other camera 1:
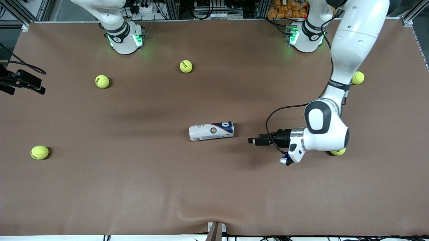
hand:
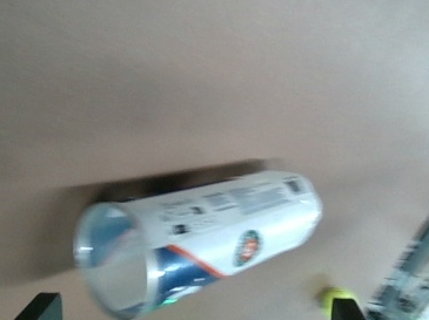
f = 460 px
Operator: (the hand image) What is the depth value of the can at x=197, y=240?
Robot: 11.4 inches
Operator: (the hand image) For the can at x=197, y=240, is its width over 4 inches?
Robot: Nope
